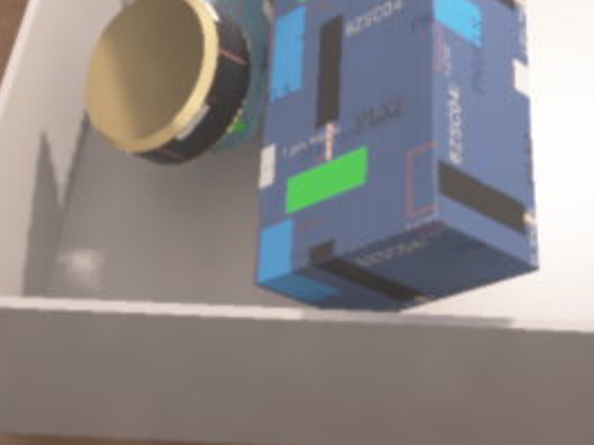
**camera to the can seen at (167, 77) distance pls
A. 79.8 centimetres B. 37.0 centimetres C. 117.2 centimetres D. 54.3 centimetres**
D

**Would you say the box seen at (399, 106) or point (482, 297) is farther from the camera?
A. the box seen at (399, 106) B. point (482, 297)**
B

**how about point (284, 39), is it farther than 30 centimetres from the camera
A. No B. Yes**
B

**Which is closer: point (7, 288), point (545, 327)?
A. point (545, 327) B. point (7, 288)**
A

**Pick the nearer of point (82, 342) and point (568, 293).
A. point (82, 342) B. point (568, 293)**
A

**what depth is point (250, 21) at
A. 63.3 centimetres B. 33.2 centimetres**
A

